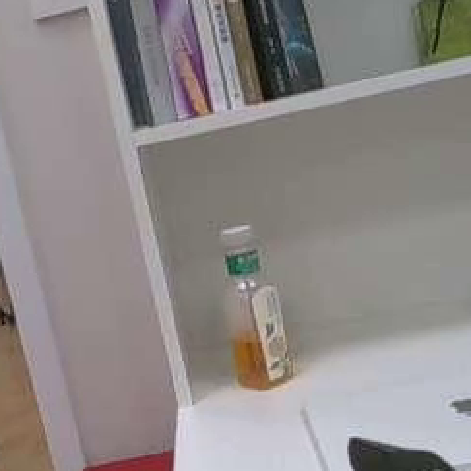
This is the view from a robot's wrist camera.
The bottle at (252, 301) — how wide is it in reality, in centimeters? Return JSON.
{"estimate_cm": 6.7}
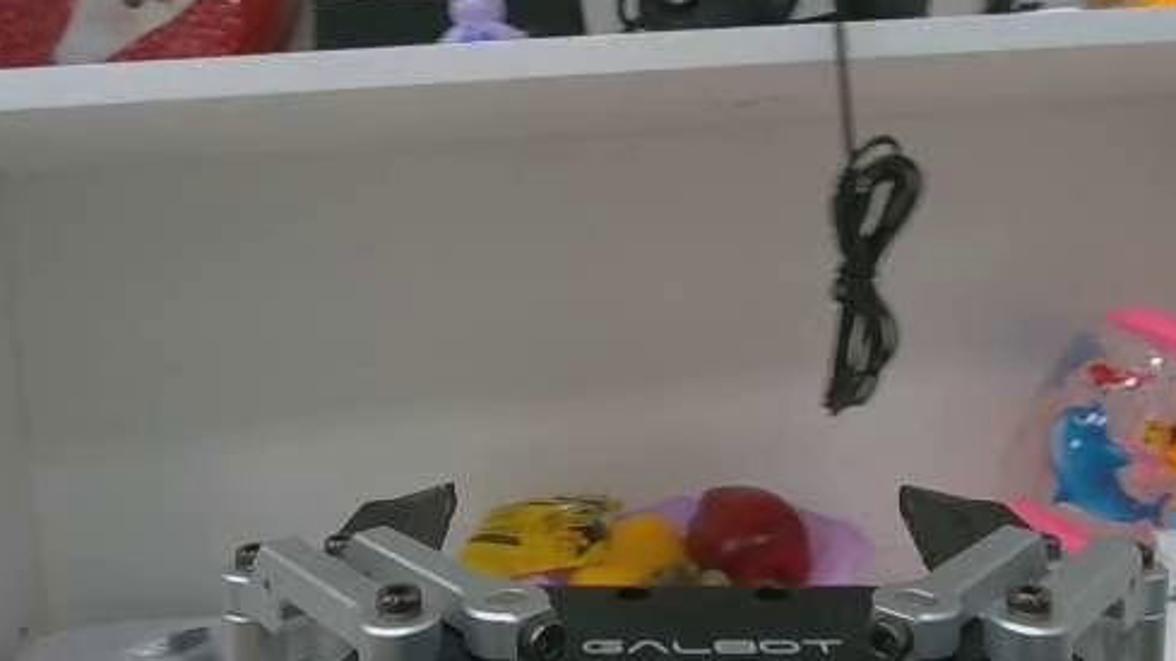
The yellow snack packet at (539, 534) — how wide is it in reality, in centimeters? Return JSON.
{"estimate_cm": 4.3}
